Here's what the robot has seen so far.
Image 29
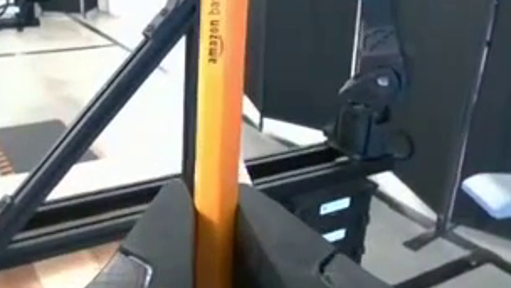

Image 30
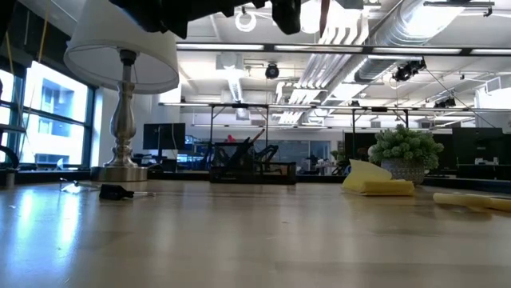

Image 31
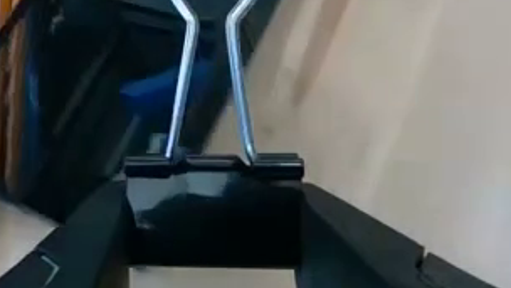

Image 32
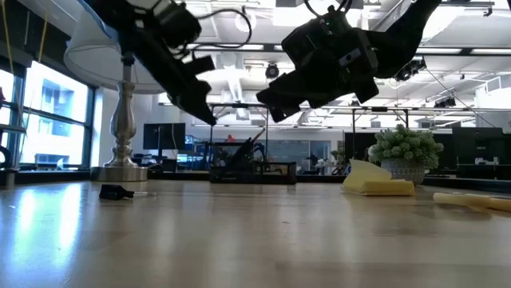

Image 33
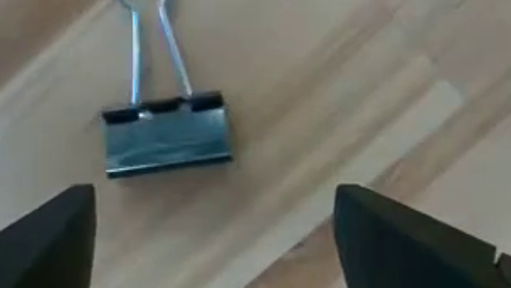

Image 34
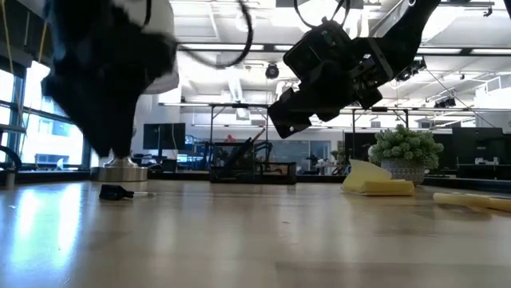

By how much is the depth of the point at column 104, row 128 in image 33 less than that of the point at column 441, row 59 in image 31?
0.11m.

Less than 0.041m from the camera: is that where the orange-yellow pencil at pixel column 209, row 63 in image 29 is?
No.

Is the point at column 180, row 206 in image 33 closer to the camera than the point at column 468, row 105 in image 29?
Yes.

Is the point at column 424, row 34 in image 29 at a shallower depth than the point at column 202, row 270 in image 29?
No.

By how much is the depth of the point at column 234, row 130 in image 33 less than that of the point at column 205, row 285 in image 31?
0.08m.

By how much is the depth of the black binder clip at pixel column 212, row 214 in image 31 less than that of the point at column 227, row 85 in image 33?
0.06m.

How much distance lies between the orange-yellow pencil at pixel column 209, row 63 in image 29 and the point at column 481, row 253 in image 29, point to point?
Roughly 2.42m.

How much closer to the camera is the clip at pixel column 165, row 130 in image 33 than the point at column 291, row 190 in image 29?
0.50m.

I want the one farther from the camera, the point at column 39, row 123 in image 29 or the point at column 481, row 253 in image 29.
The point at column 39, row 123 in image 29.

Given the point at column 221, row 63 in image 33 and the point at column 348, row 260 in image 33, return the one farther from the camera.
The point at column 221, row 63 in image 33.

